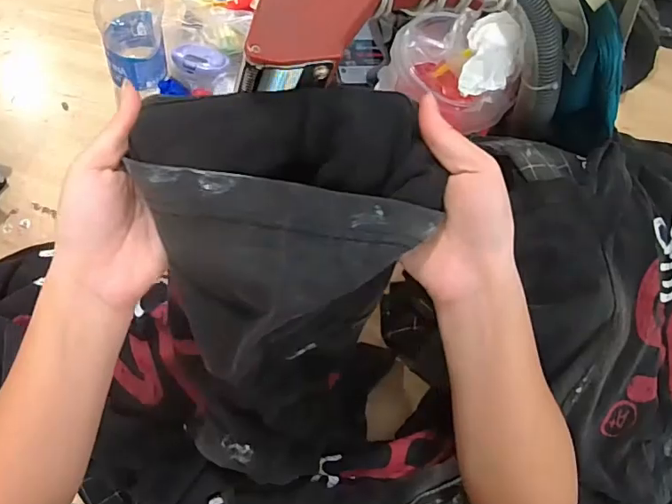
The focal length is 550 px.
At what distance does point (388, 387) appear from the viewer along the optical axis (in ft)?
1.717

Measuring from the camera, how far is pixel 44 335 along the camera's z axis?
0.914 feet

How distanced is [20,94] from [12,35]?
119 millimetres

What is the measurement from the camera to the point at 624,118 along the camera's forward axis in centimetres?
70.5

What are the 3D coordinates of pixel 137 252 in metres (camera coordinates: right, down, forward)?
(-0.108, 0.001, 0.287)

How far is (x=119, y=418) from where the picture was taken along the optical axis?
0.433 meters

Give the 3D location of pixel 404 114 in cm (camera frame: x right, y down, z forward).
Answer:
(4.0, -7.4, 29.7)

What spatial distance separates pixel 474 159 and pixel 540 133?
0.293 meters

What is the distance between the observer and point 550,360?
16.83 inches

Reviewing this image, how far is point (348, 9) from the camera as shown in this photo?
28.3 centimetres

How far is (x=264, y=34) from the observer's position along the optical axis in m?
0.255

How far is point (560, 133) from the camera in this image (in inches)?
22.16

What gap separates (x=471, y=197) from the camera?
12.00 inches

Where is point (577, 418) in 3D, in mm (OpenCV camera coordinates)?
(214, 143, 423)
